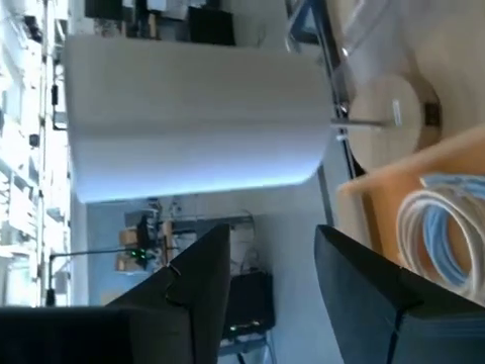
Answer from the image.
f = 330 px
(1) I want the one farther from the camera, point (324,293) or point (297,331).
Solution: Point (297,331)
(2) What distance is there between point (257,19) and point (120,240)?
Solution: 294 centimetres
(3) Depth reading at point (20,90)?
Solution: 421 centimetres
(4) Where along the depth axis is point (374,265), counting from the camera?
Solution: 7 centimetres
